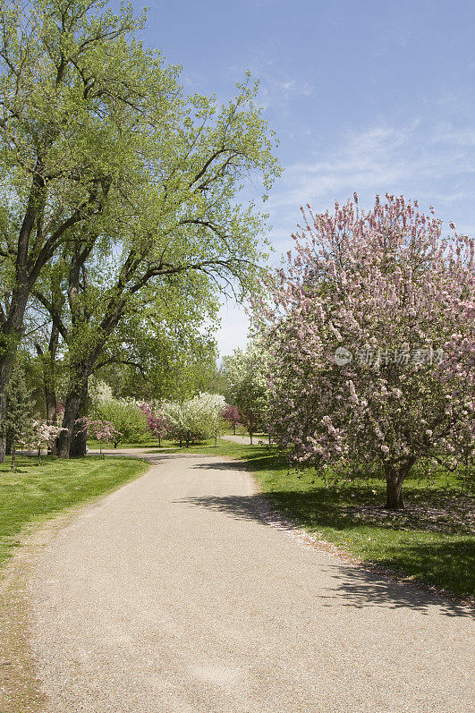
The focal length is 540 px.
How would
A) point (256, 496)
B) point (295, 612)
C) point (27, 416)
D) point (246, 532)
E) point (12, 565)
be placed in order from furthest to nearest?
point (27, 416) → point (256, 496) → point (246, 532) → point (12, 565) → point (295, 612)

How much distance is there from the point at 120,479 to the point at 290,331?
1049cm

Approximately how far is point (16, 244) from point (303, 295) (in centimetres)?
1801

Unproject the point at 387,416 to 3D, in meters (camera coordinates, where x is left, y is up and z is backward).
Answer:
(-3.36, -1.34, -12.00)

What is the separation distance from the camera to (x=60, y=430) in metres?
24.6

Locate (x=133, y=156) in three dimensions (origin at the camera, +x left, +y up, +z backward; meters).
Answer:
(4.27, 8.25, -22.12)

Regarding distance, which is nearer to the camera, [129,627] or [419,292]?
[129,627]

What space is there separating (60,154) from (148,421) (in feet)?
94.9

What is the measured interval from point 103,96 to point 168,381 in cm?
1330

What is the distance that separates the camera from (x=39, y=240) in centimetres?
2343

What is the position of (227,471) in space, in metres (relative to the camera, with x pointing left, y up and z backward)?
(0.43, -5.06, -23.57)

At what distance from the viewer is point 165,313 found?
23452 mm

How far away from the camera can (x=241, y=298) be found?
85.2 feet

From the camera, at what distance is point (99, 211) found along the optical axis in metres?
24.2

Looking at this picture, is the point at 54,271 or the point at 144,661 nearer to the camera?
the point at 144,661

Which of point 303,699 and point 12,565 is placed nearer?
point 303,699

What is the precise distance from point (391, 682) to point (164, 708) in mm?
1969

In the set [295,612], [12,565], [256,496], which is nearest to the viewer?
[295,612]

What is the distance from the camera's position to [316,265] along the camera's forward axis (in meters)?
14.5

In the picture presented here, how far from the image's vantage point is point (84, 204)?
24.3 meters

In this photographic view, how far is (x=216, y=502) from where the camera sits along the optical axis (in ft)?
49.5

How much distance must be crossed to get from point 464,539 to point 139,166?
19503mm

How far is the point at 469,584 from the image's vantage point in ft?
25.2
